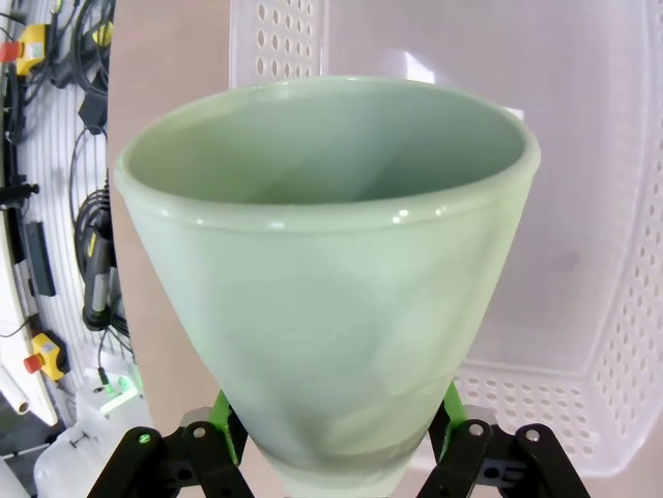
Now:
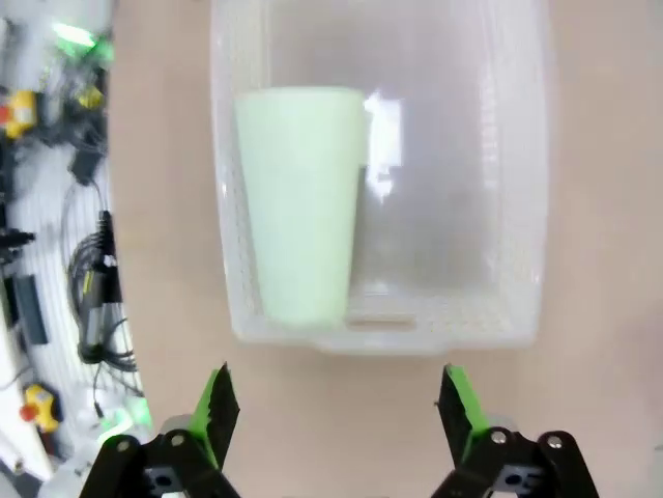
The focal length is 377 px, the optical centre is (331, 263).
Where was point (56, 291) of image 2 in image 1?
[64, 242]
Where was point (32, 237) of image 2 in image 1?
[36, 189]
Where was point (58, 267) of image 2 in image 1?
[66, 216]
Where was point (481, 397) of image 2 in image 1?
hidden
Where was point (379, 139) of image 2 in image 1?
hidden
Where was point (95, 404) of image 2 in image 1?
[99, 368]
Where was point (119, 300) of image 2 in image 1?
hidden
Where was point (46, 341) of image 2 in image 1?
[53, 292]
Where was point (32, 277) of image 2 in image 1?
[40, 224]
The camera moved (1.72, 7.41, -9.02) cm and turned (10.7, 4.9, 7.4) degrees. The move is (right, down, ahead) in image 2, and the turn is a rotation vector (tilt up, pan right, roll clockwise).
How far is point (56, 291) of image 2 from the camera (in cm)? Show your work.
In image 1: (64, 242)
Lens distortion: too large to triangulate
Estimated depth ≈ 60.0 cm
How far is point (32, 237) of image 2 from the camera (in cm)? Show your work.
In image 1: (36, 189)
Lens distortion: too large to triangulate
Estimated depth ≈ 50.8 cm
